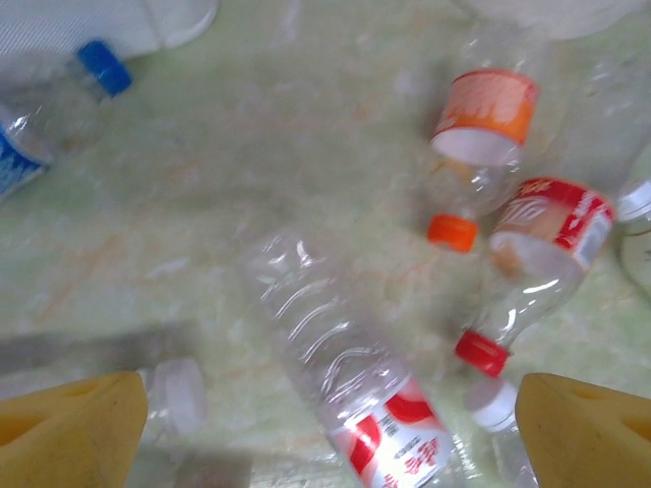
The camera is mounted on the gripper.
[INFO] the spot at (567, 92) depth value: 32 centimeters.
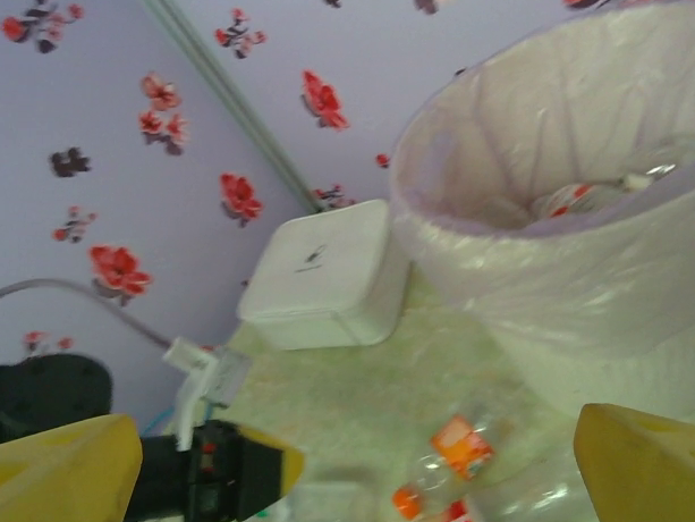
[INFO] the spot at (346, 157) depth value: 84 centimeters.
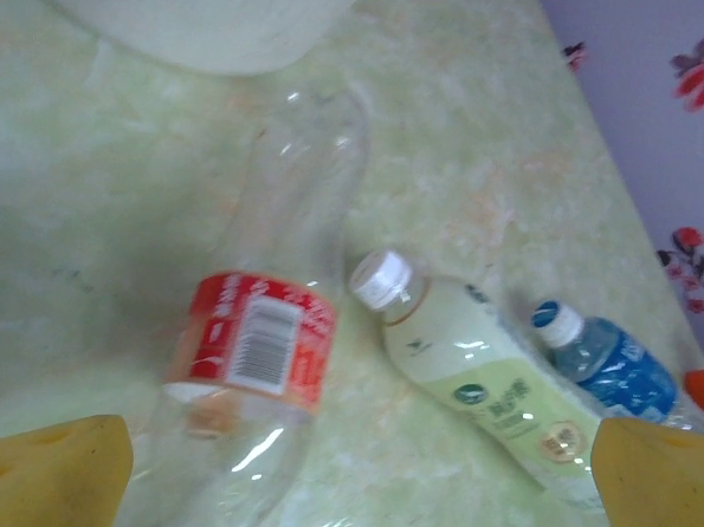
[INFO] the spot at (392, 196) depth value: 32 centimeters.
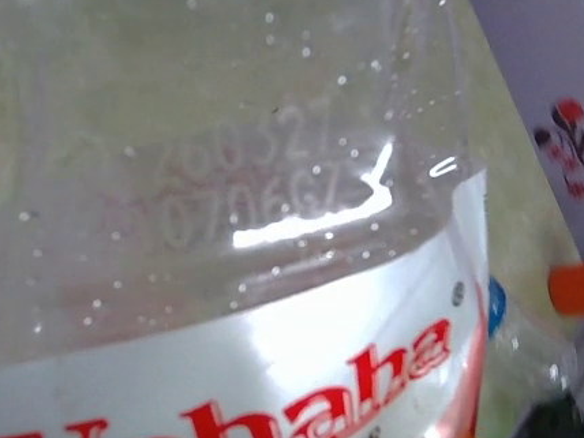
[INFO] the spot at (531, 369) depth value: 40 centimeters.
